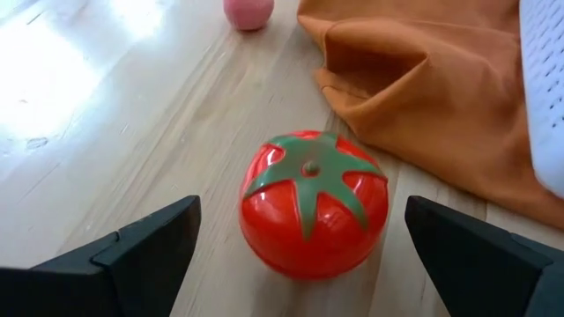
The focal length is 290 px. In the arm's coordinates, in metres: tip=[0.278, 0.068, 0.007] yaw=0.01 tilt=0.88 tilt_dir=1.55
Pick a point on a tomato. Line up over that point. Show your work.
Tomato: pixel (314, 204)
Going straight down, the gripper lands at: (310, 210)
Error right in the image ≈ -0.001 m
Error up in the image ≈ -0.007 m (measured in the arm's xy plane; from this camera angle, the point appears above the landing spot)
Image right, in the arm's axes = (cos(yaw), sin(yaw)) = (cos(0.01), sin(0.01)) = (1.000, 0.010)
Image up, in the arm's axes = (-sin(yaw), cos(yaw)) = (-0.010, 1.000)
Move = error right · image right + error up · image up = -0.001 · (1.000, 0.010) + (-0.007) · (-0.010, 1.000) = (-0.001, -0.007) m
Target = tip + move = (0.278, 0.068) + (-0.001, -0.007) = (0.277, 0.061) m
Distance to move = √((-0.001)² + (-0.007)²) = 0.007 m
Lined up before moving (within 0.02 m)? 0.007 < 0.02, so yes
